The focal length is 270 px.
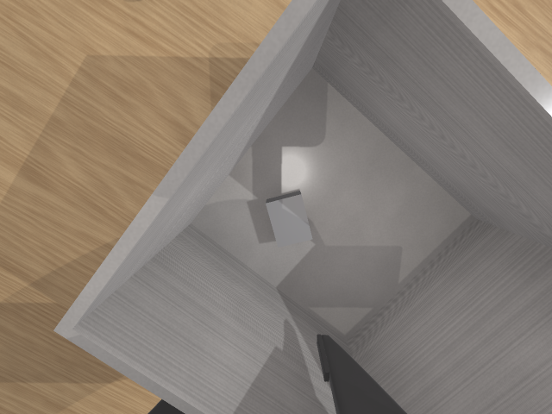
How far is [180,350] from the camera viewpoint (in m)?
0.077

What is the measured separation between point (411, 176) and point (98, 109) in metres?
0.162

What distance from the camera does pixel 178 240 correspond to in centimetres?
12.2

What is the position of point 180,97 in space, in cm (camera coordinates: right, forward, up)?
(-4.7, 13.2, 5.4)

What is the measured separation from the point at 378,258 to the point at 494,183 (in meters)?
0.070

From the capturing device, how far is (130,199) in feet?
0.474

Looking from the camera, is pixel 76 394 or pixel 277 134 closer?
pixel 277 134

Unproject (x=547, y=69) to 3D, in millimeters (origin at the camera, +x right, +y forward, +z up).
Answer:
(129, 126, 65)

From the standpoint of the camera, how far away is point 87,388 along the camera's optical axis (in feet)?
0.574

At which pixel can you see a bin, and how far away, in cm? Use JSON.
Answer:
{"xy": [389, 216], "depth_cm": 14.1}

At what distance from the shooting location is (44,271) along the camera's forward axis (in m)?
0.155

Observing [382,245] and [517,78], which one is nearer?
[517,78]

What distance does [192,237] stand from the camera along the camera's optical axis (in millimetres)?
133

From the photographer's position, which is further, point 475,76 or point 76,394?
point 76,394

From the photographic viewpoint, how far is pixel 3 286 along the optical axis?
0.158 metres

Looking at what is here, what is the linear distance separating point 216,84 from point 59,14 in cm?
7.9

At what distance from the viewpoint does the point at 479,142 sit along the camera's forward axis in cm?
7.5

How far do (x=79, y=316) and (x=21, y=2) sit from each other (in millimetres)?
153

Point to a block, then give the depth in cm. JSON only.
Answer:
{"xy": [289, 219], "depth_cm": 13.2}
